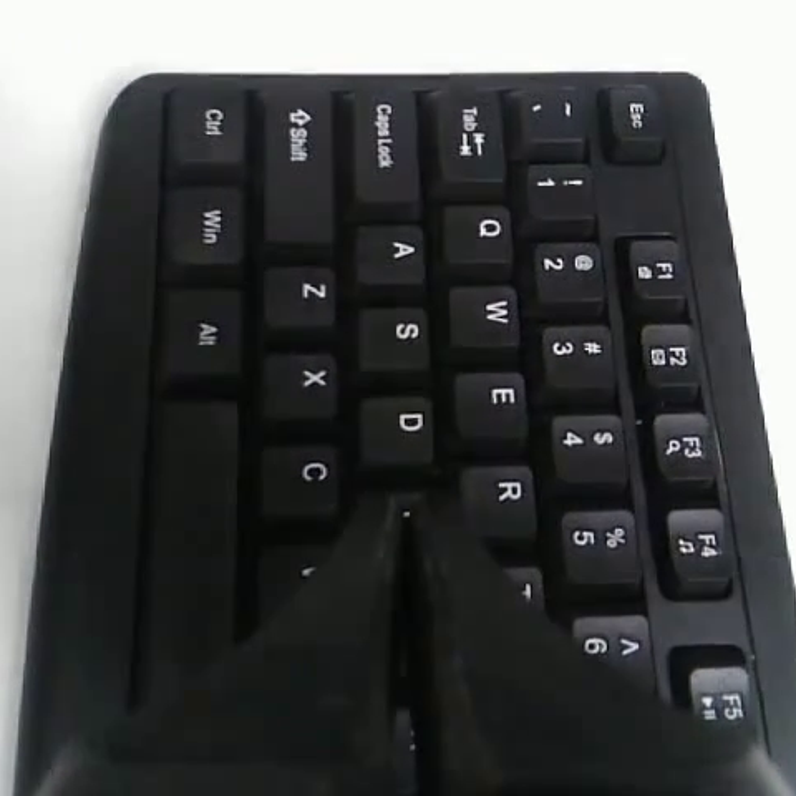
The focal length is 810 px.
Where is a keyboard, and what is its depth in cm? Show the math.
Location: (405, 286)
Opposite edges: (53, 434), (765, 434)
Apparent size = 765 − 53 = 712 px
Physical size ≈ 14.4 cm
Depth = focal length × physical size / apparent size = 810 × 14.4 / 712 = 16.4 cm
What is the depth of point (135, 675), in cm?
14.8
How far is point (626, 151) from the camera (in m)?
0.183
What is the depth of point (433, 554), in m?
0.095
